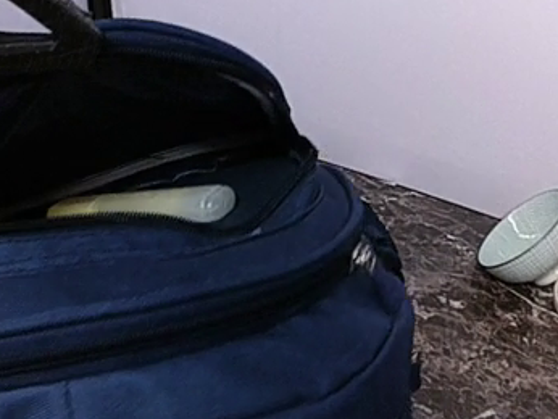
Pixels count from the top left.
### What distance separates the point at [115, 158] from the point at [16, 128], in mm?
46 millimetres

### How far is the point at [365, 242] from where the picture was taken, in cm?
22.5 centimetres

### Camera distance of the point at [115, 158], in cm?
23.0 centimetres

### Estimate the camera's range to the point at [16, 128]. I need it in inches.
7.8 inches

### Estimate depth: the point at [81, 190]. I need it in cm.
22.7 centimetres

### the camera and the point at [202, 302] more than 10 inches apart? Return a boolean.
false

